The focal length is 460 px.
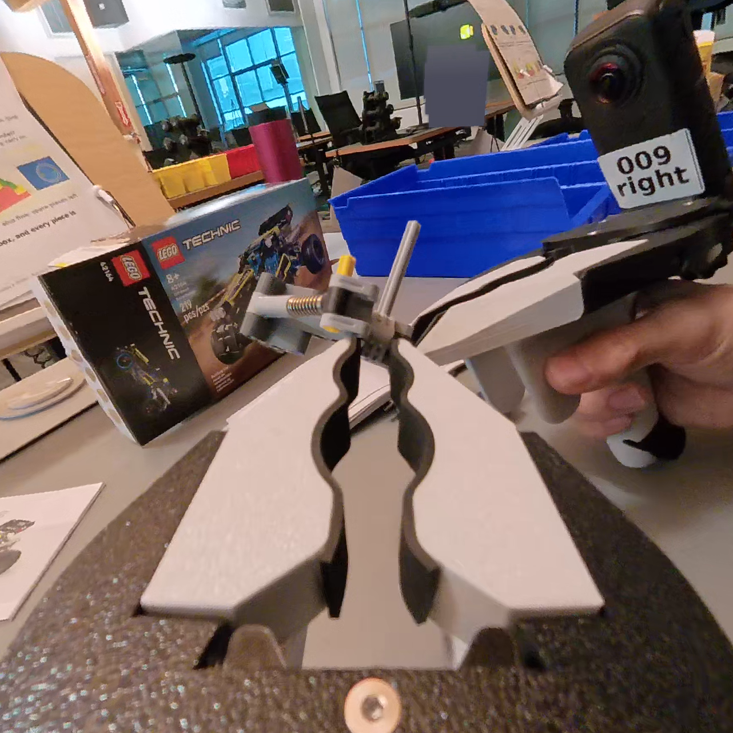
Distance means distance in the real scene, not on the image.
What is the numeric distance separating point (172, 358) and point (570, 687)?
14.30 inches

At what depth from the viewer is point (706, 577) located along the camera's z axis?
0.591 ft

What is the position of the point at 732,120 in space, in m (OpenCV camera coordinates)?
(0.568, -0.379, 0.726)

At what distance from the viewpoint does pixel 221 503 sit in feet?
0.260

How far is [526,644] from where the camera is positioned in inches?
2.30

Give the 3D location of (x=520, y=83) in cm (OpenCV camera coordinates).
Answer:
(36.5, -66.4, 112.2)

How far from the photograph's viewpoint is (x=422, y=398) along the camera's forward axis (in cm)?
10.7

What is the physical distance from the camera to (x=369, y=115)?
133.32 inches

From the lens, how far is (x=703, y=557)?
0.188 meters

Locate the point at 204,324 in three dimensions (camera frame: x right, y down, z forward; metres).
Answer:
(-0.133, -0.033, 0.384)

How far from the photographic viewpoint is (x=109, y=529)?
0.074 meters

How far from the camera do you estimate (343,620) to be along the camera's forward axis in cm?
19.9

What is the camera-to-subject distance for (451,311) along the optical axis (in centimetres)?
16.0

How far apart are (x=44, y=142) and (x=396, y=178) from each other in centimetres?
42.7
